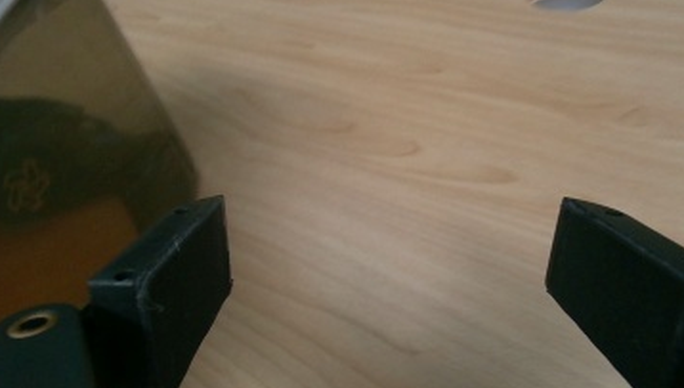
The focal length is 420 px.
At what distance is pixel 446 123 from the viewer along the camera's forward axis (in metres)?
0.226

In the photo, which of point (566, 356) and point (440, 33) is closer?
point (566, 356)

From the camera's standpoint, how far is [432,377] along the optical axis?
0.150 meters

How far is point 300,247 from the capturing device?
19.7 cm

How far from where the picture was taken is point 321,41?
0.301 metres

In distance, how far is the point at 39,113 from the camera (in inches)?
5.45

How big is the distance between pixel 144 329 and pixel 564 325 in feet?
0.476

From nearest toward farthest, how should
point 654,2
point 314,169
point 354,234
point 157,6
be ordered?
point 354,234, point 314,169, point 654,2, point 157,6

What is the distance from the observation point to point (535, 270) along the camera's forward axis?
0.544 feet

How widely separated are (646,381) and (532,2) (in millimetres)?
271

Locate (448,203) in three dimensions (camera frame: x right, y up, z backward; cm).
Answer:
(5.0, -0.5, -19.4)

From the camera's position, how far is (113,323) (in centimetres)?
6.5

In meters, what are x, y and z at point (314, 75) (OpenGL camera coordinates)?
(-0.018, 0.079, -0.279)

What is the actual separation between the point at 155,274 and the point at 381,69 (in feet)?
0.746

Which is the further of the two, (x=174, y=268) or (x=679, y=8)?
(x=679, y=8)

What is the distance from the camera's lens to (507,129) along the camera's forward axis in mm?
214

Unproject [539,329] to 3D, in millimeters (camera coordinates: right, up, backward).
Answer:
(74, -51, -152)

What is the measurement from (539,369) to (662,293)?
0.298 feet

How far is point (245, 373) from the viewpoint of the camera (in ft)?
0.545

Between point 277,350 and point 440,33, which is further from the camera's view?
point 440,33

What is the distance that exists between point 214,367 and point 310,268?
0.057m

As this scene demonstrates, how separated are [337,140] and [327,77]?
60mm

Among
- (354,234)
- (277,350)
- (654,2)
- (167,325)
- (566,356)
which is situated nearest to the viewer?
(167,325)
